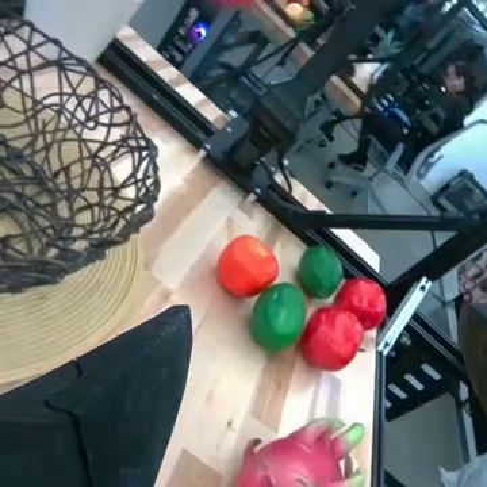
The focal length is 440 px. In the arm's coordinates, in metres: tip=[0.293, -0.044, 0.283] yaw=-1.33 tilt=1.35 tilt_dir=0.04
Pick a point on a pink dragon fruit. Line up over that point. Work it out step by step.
Pink dragon fruit: at (295, 461)
Spot straight below the gripper: below the picture
Gap right in the picture ≈ 0.181 m
Gap up in the picture ≈ 0.105 m
Picture right, in the arm's axes = (cos(yaw), sin(yaw)) = (cos(-1.33), sin(-1.33)) = (0.238, -0.971)
Picture up, in the arm's axes = (-sin(yaw), cos(yaw)) = (0.971, 0.238)
Move = gap right × picture right + gap up × picture up = 0.181 × (0.238, -0.971) + 0.105 × (0.971, 0.238) = (0.145, -0.151) m
New position = tip + move = (0.293, -0.044) + (0.145, -0.151) = (0.438, -0.195) m
Length of the move = √(0.145² + (-0.151)²) = 0.209 m
Lined up before moving (within 0.02 m)? 0.209 ≥ 0.02, so no
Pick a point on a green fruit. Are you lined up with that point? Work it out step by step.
Green fruit: at (279, 306)
Spot straight below the gripper: below the picture
Gap right in the picture ≈ 0.177 m
Gap up in the picture ≈ 0.298 m
Picture right, in the arm's axes = (cos(yaw), sin(yaw)) = (cos(-1.33), sin(-1.33)) = (0.238, -0.971)
Picture up, in the arm's axes = (-sin(yaw), cos(yaw)) = (0.971, 0.238)
Move = gap right × picture right + gap up × picture up = 0.177 × (0.238, -0.971) + 0.298 × (0.971, 0.238) = (0.331, -0.101) m
New position = tip + move = (0.293, -0.044) + (0.331, -0.101) = (0.624, -0.145) m
Length of the move = √(0.331² + (-0.101)²) = 0.346 m
Lined up (within 0.02 m)? 0.346 ≥ 0.02, so no
